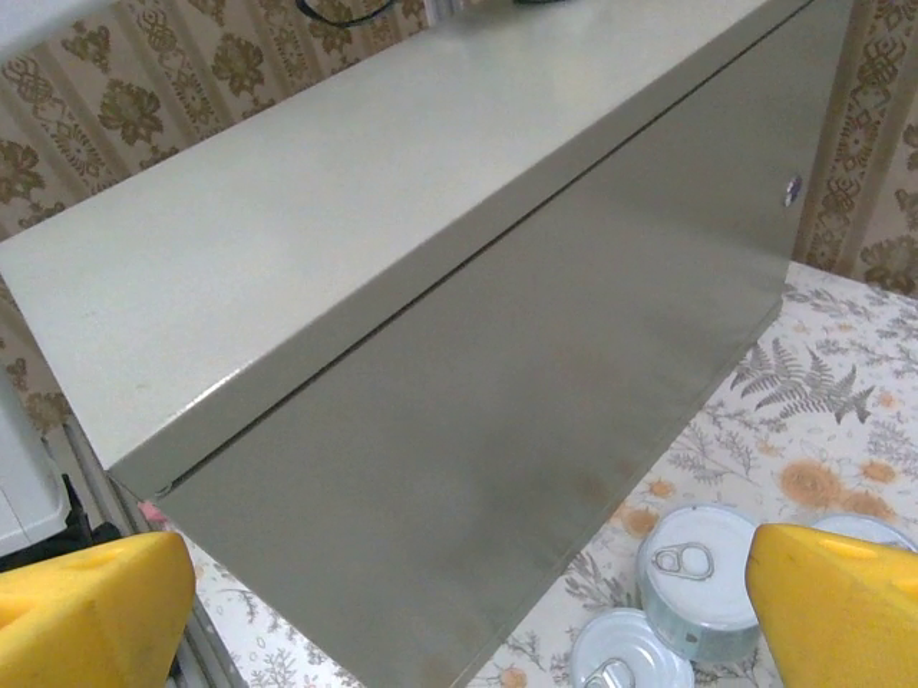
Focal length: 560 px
Starting at the lid at x=696, y=551 and applying the offset to the can at x=858, y=526 twice, on which side of the can at x=858, y=526 do you land, right or left?
(a) right
(b) left
a

If the lid at x=696, y=551 were slid left in the camera's view with the gripper held still, would the two get closer?
(a) no
(b) yes
b

